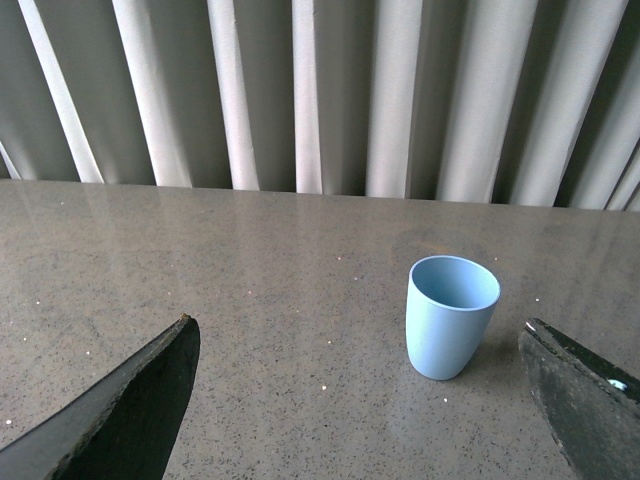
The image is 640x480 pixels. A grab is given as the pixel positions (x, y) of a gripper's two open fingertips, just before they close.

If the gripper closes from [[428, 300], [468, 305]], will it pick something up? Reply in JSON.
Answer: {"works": false, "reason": "misses"}

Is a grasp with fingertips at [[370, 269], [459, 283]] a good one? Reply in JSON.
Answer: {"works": false, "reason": "finger_hits_object"}

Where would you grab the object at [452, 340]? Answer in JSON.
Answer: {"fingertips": [[399, 293], [500, 318]]}

